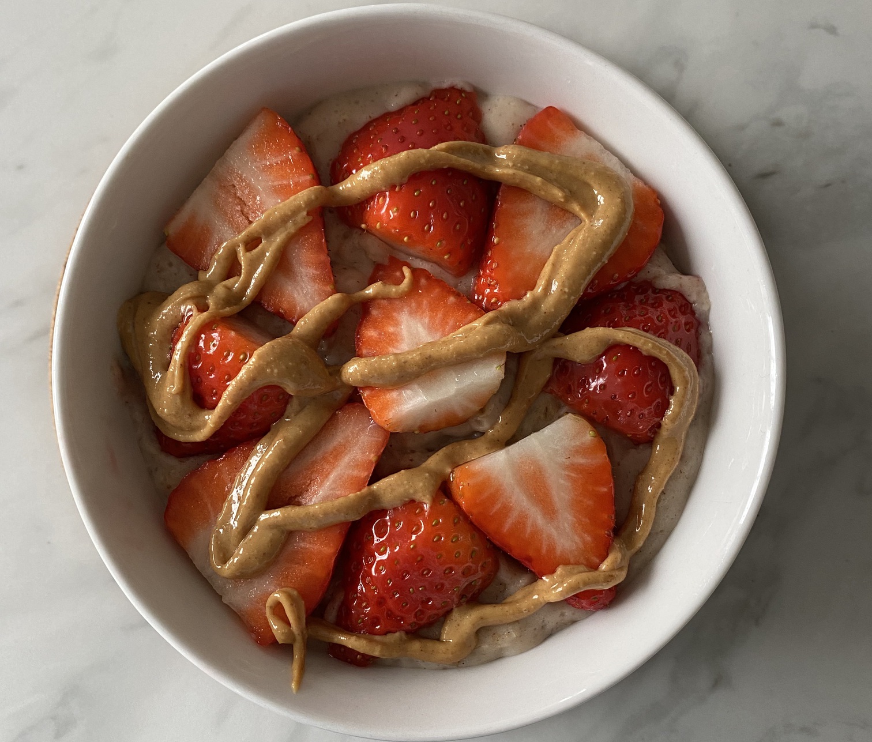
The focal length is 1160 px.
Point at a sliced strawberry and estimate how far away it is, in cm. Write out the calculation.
Location: (294, 486)
Edge pixels: (209, 580), (375, 425)
Apparent size = sqrt((375 - 209)^2 + (580 - 425)^2) = 227 px
True size ≈ 4.4 cm
Distance = focal length * true size / apparent size = 1160 * 4.4 / 227 = 22.5 cm
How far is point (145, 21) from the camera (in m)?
0.246
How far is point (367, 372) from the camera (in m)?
0.216
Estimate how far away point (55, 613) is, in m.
0.251
